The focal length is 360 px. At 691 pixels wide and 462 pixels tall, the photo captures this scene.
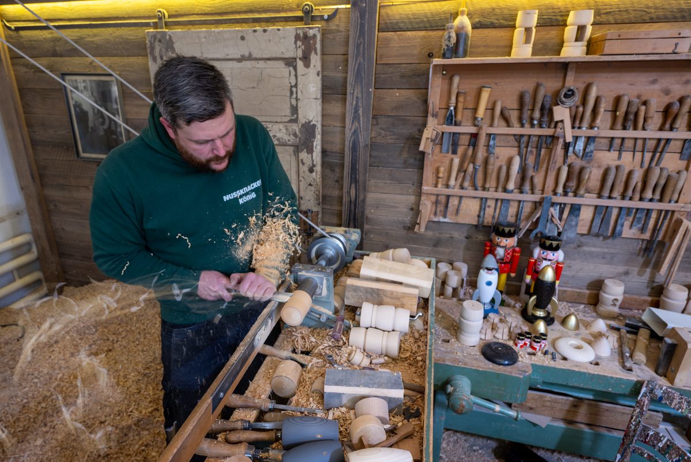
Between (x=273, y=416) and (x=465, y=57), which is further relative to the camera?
(x=465, y=57)

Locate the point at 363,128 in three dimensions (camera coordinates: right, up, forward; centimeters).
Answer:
(13, 76, 266)

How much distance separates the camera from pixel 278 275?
1775 millimetres

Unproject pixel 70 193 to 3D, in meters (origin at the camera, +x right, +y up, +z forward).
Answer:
(-2.70, 0.37, 3.56)

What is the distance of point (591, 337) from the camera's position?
85.2 inches

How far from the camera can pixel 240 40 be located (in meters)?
2.64

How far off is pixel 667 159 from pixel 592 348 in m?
1.32

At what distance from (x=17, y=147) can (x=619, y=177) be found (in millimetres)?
4992

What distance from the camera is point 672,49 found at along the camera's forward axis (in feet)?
6.48

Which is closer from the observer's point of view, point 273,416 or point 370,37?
point 273,416

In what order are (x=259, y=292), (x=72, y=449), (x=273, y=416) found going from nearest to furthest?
(x=273, y=416) < (x=259, y=292) < (x=72, y=449)

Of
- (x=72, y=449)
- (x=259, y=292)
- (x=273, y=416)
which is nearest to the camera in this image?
(x=273, y=416)

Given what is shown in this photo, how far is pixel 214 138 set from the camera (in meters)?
1.49

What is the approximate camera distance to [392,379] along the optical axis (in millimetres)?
1302

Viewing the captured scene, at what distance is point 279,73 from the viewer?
2682 millimetres

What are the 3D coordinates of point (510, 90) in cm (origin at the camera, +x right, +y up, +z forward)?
(108, 92, 238)

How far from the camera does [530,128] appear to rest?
2.36 metres

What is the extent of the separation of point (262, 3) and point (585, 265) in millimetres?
3022

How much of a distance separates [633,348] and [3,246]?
5054mm

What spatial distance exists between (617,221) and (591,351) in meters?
0.99

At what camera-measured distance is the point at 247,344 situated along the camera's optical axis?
1308mm

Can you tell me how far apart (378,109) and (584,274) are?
195 centimetres
